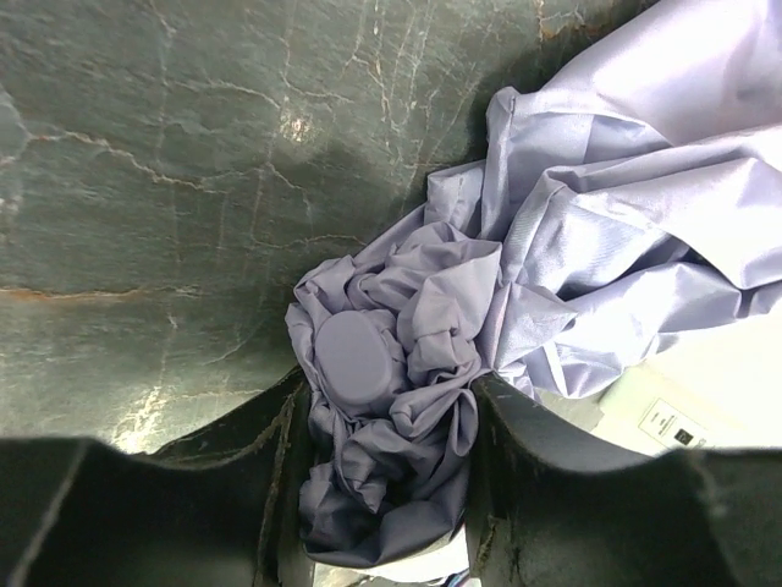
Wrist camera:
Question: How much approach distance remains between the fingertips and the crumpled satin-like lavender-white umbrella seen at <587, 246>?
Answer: ~1.5 cm

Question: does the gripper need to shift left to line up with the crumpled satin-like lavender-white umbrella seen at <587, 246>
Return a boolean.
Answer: false

